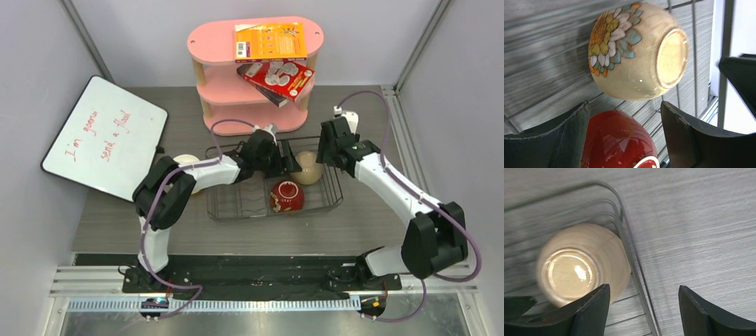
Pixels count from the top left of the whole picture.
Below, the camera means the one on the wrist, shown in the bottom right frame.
distance, fingertips to the beige bowl seen at x=581, y=266 = 7.3 cm
